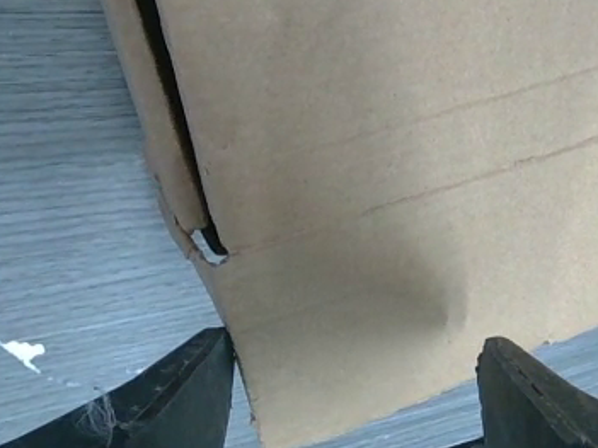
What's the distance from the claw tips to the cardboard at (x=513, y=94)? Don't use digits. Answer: six centimetres
